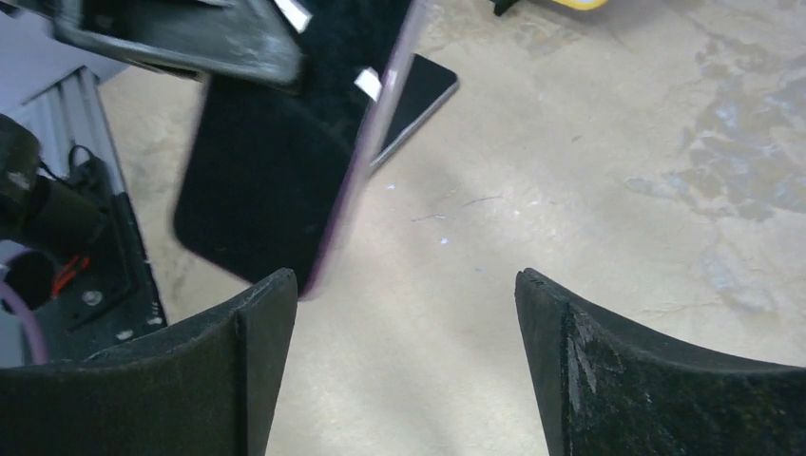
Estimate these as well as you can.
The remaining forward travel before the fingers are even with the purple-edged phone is 0.040 m.
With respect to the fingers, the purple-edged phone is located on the left.
